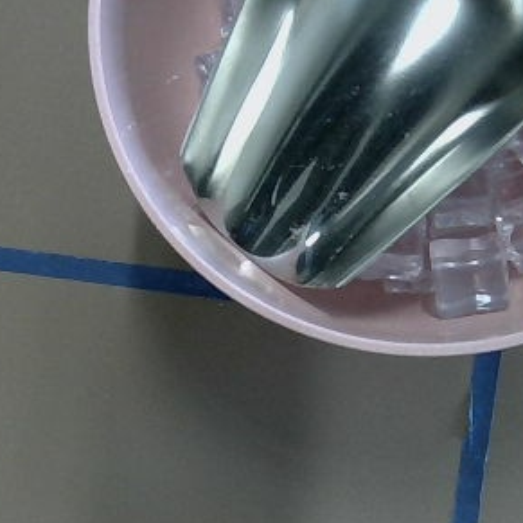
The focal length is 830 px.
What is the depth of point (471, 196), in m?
0.29
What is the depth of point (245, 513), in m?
0.34
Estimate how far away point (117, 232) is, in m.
0.35
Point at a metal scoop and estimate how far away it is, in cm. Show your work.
Position in the image: (398, 38)
Edges: (244, 8), (517, 128)
Apparent span = √((517 − 244)² + (128 − 8)²) = 298 px
Actual span ≈ 9.3 cm
Depth = focal length × actual span / apparent span = 830 × 9.3 / 298 = 25.9 cm
